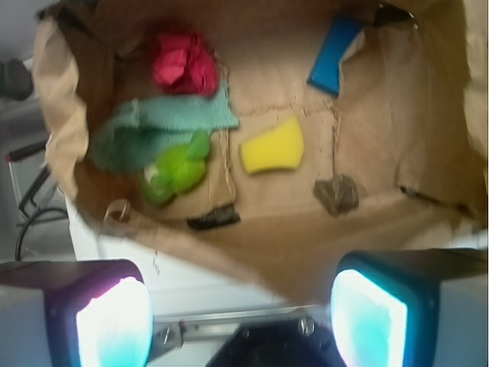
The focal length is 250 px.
[request] Between the teal cloth and the red cloth ball, which is further from where the shot was taken?
[reply] the teal cloth
[request] Quick one: depth of the cut-open paper bag? (Unit: mm)
[reply] 222 mm
[request] What's the yellow sponge's width? (Unit: mm)
[reply] 35 mm
[request] What's your best estimate of how long the yellow sponge is? (Unit: mm)
[reply] 58 mm
[request] Give the depth of the blue block relative to the camera. (Unit: mm)
[reply] 213 mm
